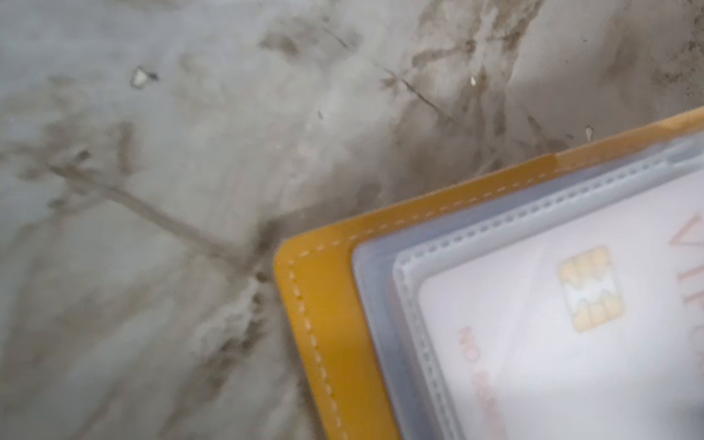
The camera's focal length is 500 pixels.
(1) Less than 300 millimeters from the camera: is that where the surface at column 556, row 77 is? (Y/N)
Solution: Y
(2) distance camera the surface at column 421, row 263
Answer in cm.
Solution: 7.7 centimeters
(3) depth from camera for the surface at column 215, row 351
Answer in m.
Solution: 0.091 meters
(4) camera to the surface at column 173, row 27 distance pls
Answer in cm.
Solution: 10.2 centimeters
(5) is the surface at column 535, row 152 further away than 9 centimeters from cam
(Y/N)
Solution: Y
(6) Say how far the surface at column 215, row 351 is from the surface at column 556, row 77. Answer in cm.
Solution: 10.2 centimeters
